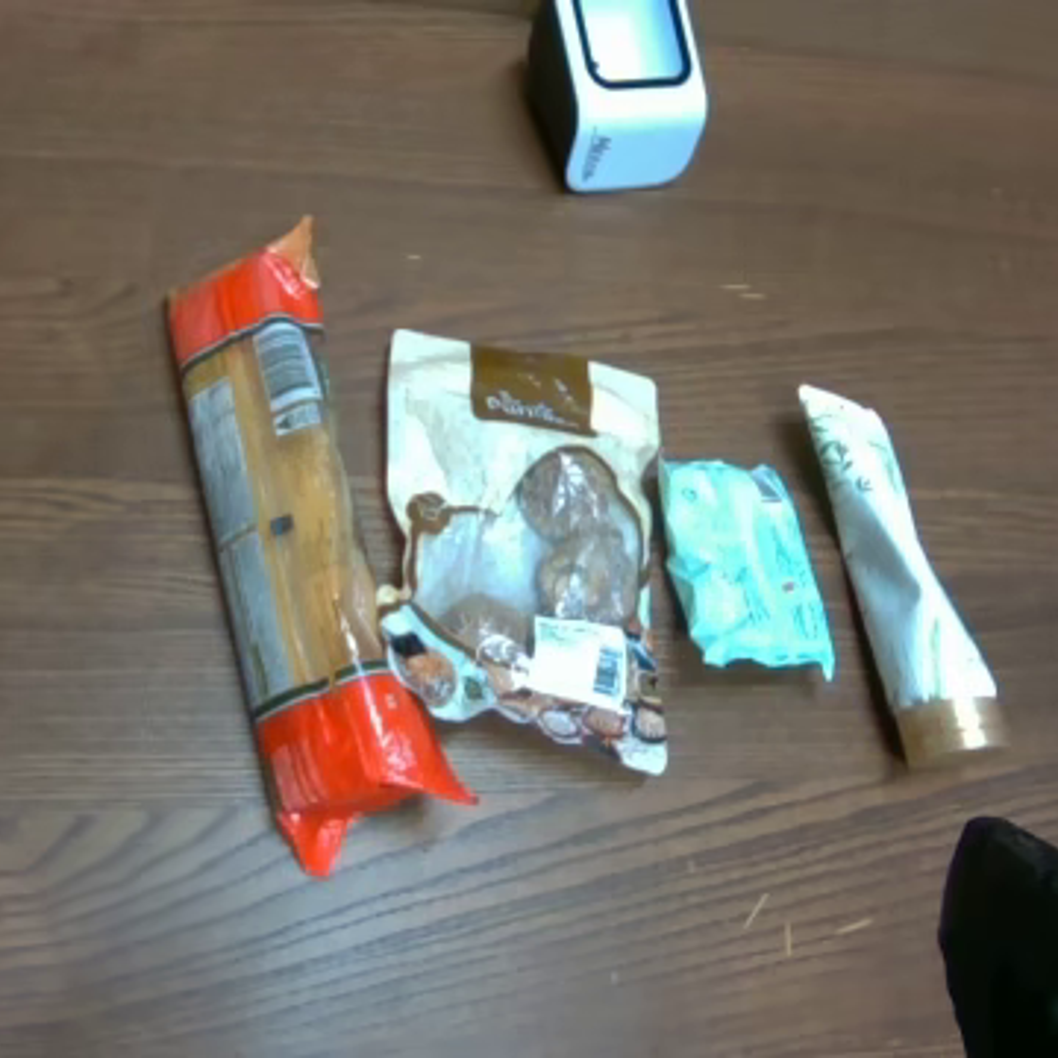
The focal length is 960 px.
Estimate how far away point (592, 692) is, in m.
0.443
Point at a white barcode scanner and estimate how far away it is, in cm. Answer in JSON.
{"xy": [615, 74], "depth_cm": 56.4}
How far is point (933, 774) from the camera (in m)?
0.491
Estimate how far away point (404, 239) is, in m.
0.567
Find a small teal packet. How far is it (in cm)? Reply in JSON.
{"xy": [739, 568], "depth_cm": 48.8}
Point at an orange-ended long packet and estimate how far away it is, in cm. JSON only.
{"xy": [342, 724], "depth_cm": 38.9}
